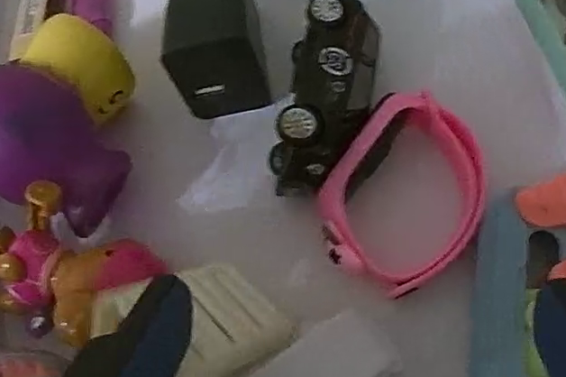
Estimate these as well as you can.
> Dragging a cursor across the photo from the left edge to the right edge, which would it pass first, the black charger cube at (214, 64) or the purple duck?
the purple duck
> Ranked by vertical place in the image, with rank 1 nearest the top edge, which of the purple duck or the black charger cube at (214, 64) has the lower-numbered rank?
the black charger cube
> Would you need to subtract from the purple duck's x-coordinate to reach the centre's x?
no
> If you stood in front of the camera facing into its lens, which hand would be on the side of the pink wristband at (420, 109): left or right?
left
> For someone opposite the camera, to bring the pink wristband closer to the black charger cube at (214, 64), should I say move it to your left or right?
right
